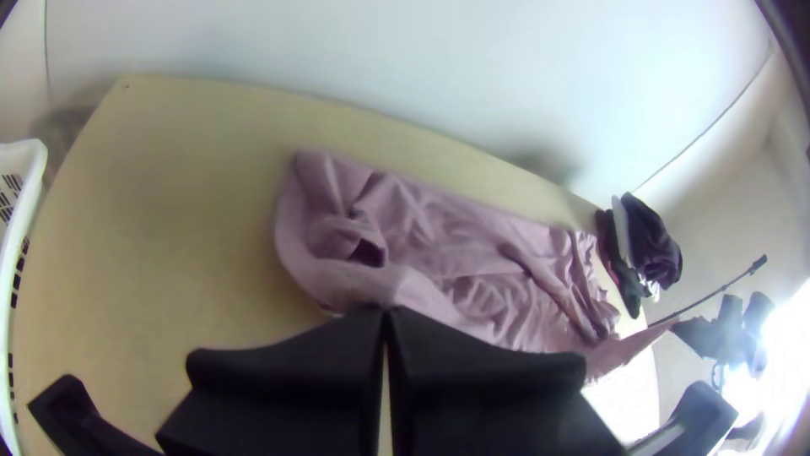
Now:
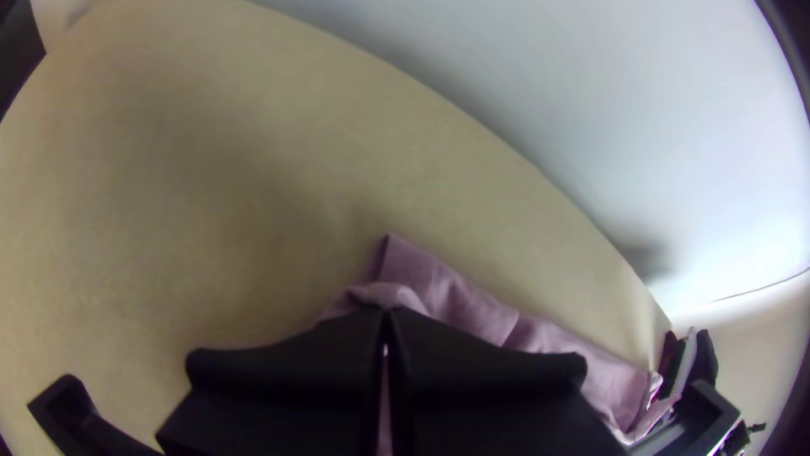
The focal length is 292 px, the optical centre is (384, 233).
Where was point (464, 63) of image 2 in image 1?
[325, 77]
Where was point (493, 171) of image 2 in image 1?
[345, 121]
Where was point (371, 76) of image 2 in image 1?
[271, 97]
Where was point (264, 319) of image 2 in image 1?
[246, 190]
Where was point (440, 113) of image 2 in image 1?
[309, 104]
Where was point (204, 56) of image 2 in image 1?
[190, 106]
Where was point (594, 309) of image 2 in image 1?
[458, 181]
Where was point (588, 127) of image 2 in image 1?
[420, 82]
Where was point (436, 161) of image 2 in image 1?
[310, 123]
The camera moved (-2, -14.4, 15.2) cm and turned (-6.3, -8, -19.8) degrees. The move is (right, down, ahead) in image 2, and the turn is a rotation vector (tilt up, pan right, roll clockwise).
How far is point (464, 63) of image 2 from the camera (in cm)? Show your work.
Same point in image 1: (325, 77)
Lens distortion: too large to triangulate
Depth: about 26.0 cm
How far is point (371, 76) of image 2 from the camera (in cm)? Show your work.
Same point in image 1: (271, 97)
Lens distortion: too large to triangulate
Depth: about 17.1 cm
